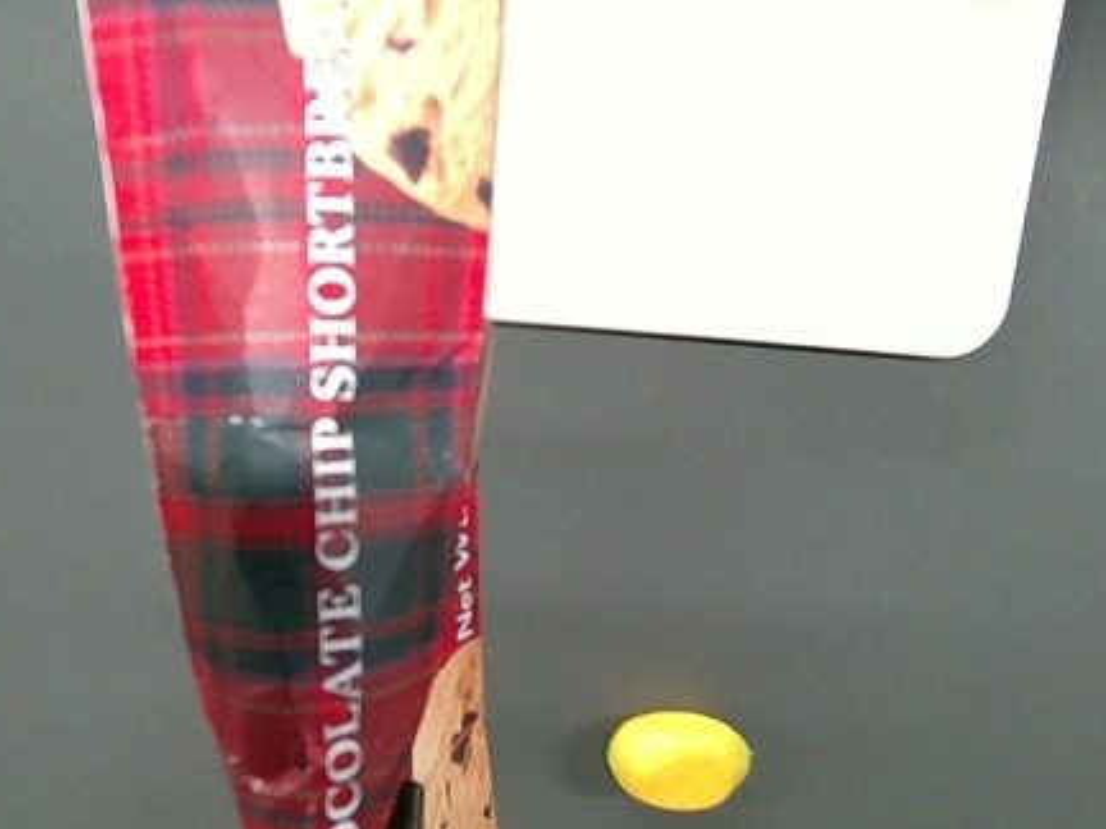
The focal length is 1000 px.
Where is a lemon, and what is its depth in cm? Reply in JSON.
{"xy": [677, 758], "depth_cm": 57.7}
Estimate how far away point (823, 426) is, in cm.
58.1
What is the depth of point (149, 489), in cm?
58.0
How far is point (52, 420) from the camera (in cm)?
57.0
